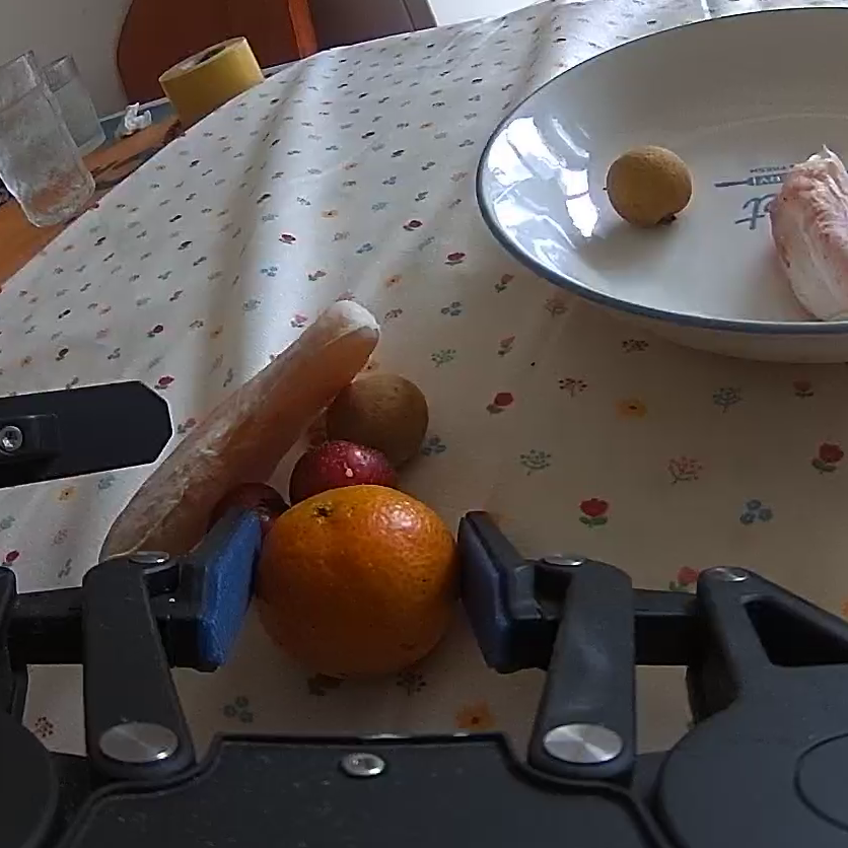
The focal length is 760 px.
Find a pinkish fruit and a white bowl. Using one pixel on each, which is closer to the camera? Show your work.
Pinkish fruit: pixel (337, 463), depth: about 17.1 cm
White bowl: pixel (748, 92), depth: about 25.6 cm
Compare the depths: 17.1 < 25.6
Closer to the camera: pinkish fruit
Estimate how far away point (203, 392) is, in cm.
26.6
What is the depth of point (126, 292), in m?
0.361
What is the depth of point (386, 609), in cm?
11.9
